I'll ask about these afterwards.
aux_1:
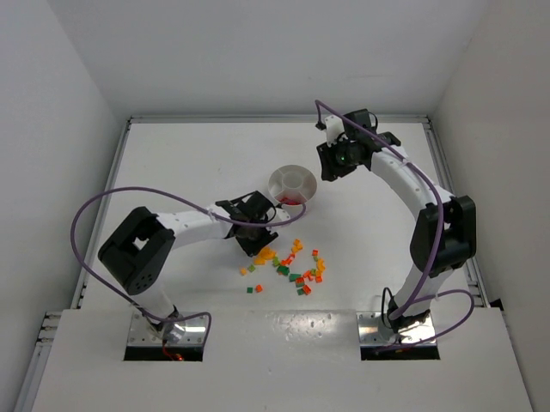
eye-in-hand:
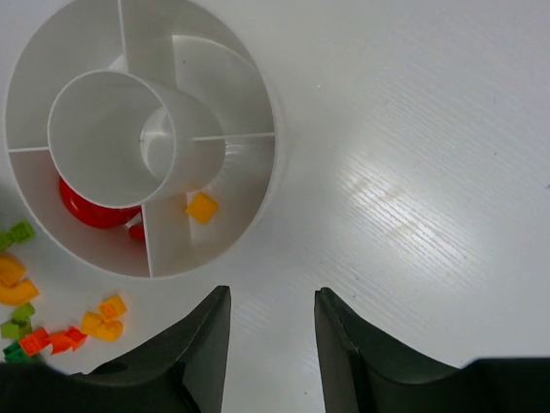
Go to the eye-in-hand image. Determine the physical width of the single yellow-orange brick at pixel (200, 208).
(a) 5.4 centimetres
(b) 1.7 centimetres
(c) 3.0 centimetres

(b) 1.7 centimetres

